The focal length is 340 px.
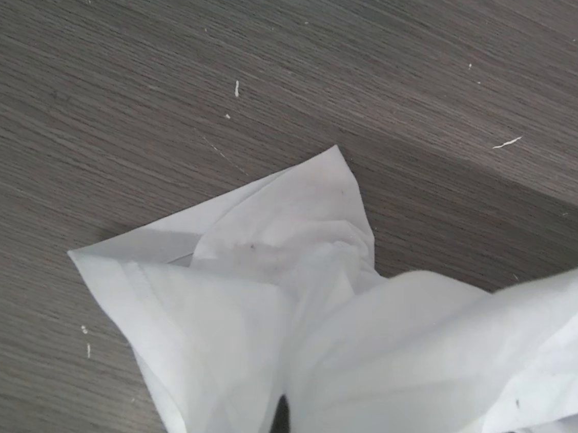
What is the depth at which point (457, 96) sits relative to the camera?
0.234 m

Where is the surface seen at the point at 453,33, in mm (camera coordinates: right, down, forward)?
(116, -120, 239)

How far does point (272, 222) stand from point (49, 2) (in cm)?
18.3

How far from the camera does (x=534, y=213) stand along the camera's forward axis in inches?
9.05

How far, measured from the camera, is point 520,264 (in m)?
0.224

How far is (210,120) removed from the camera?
0.215 meters

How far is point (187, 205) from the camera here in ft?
0.680

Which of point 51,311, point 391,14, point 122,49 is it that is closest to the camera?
point 51,311

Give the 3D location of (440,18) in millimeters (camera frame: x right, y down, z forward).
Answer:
(107, -130, 240)

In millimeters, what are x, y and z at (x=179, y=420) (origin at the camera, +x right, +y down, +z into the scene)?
(-59, 105, 187)

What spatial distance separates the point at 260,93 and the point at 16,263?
0.167 m

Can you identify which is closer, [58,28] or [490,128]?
[58,28]

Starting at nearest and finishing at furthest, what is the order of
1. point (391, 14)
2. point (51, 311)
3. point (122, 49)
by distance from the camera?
point (51, 311) < point (122, 49) < point (391, 14)

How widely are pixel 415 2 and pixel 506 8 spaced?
0.069 m

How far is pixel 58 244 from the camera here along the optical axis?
19.8cm

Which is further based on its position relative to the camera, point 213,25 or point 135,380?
point 213,25

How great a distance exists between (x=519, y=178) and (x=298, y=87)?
0.528ft

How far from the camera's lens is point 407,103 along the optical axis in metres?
0.229

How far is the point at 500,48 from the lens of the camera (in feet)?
0.794

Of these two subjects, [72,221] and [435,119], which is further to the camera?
[435,119]

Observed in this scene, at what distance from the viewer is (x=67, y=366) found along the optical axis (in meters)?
0.191

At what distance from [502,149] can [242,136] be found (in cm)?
17.6

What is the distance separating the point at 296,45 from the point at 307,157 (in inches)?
2.77
